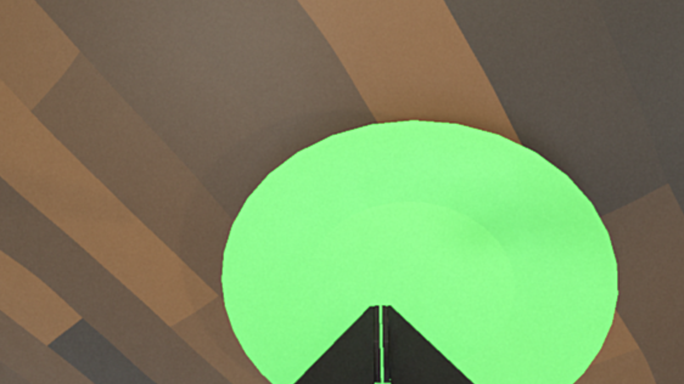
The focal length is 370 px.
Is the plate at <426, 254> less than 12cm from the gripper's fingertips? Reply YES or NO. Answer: YES
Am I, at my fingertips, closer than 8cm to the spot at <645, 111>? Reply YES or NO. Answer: NO
